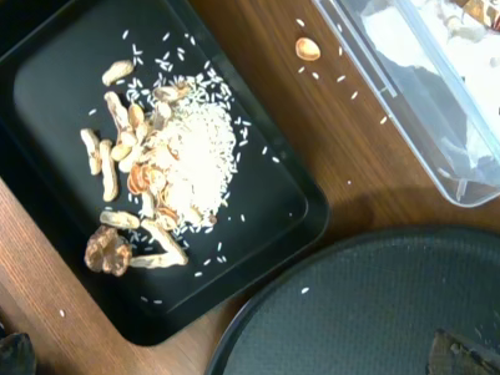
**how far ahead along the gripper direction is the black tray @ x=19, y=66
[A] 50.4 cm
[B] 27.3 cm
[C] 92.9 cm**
B

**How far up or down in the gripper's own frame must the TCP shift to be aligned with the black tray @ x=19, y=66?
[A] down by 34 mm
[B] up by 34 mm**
B

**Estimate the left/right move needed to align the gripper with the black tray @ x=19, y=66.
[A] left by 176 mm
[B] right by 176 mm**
A

